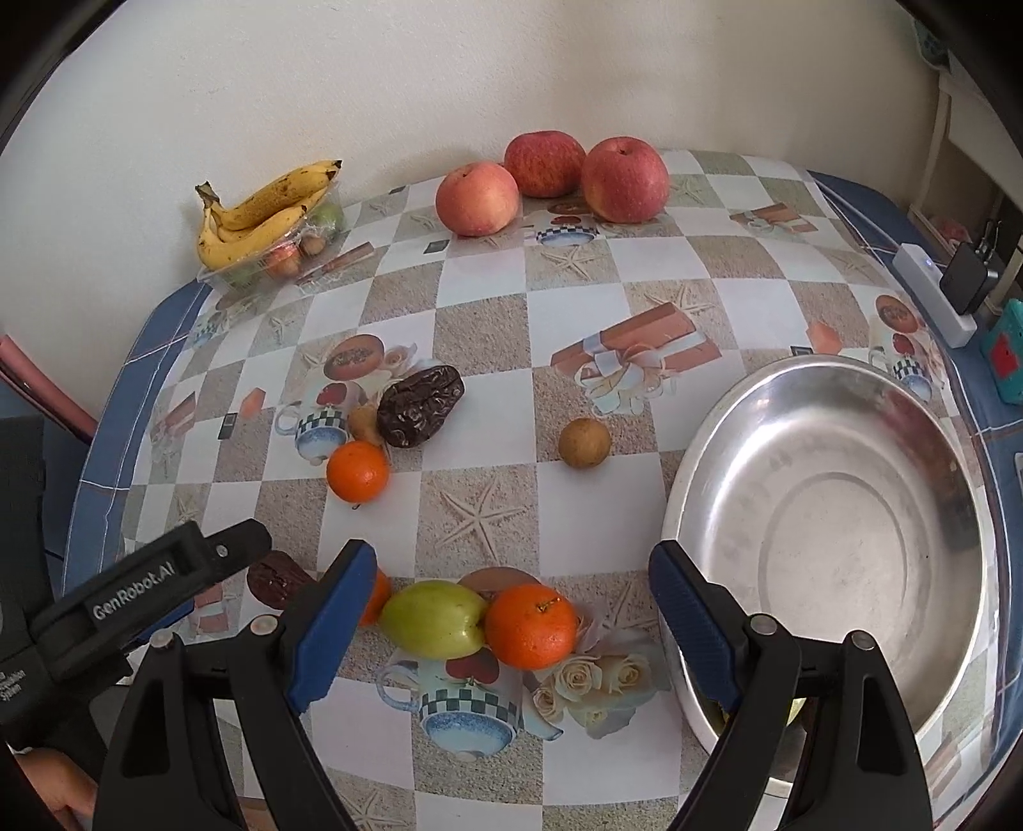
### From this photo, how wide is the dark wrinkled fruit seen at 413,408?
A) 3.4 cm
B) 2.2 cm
A)

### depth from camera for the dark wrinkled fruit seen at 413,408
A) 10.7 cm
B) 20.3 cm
B)

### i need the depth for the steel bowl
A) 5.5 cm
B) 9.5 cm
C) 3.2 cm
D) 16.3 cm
D)

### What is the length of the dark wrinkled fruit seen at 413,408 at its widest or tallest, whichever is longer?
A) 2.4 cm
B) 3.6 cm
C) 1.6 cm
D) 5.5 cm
D)

